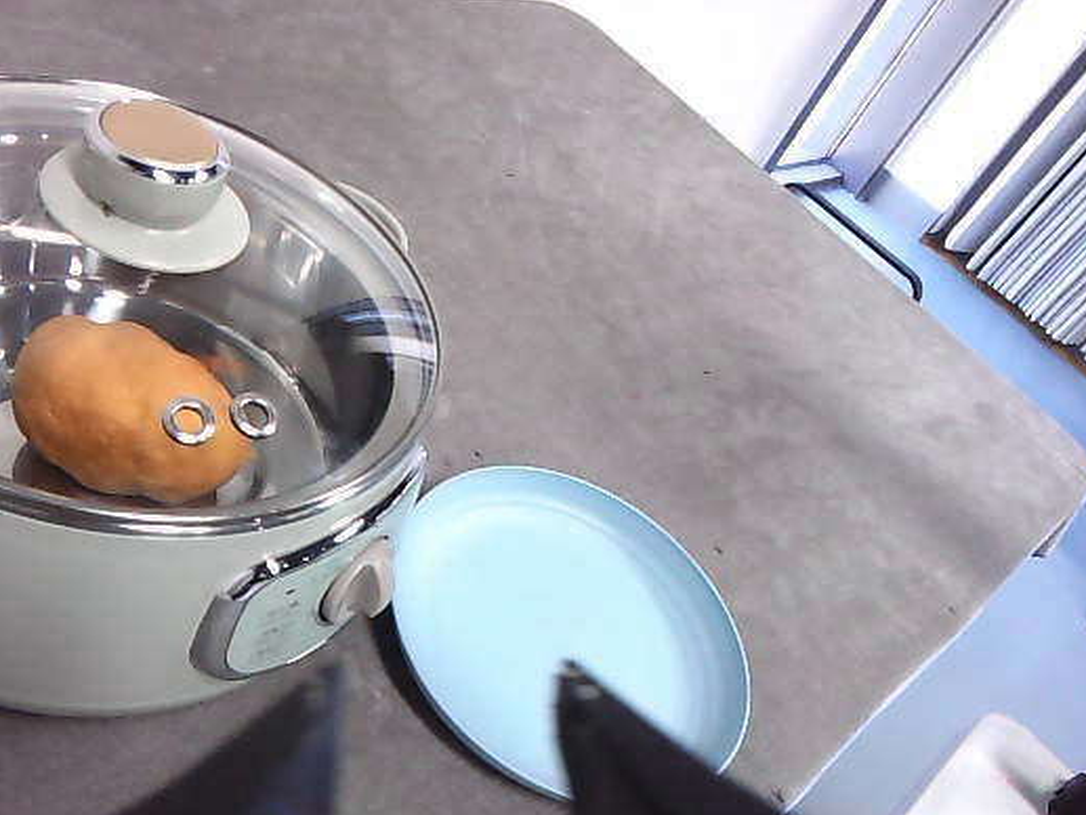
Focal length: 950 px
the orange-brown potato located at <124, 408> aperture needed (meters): 0.064
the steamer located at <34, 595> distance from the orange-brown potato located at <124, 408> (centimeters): 8.0
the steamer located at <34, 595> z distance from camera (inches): 12.0
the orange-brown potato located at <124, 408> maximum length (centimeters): 9.0
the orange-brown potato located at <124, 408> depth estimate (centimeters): 35.1
